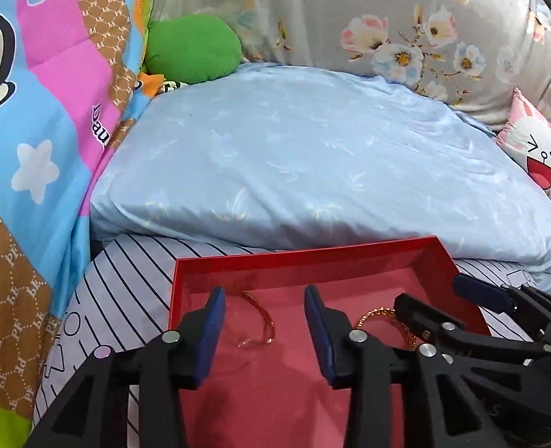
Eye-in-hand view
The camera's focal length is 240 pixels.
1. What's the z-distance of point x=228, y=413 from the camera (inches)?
From where the picture was taken, point x=228, y=413 is about 5.0 in away.
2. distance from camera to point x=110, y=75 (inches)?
In this image, the depth of point x=110, y=75 is roughly 9.6 in.
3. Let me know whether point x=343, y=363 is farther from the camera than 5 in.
No
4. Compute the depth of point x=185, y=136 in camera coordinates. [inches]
The z-distance from the camera to point x=185, y=136 is 12.6 in.
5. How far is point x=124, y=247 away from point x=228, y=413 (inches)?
Between point x=124, y=247 and point x=228, y=413, the distance is 7.8 in.
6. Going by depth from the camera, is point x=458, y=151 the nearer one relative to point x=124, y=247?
No
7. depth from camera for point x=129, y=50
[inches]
Point x=129, y=50 appears at a camera distance of 12.1 in.
